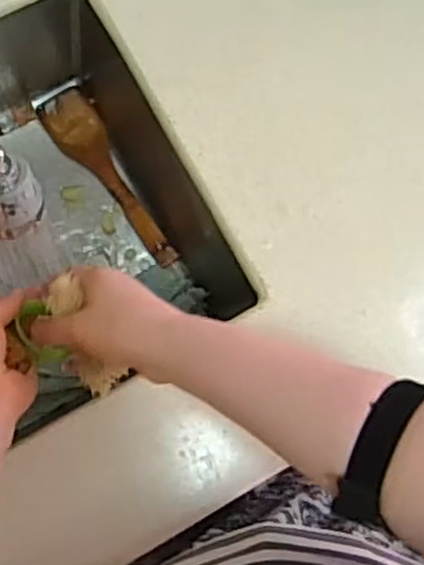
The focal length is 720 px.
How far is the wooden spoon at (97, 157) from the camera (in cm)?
84.5
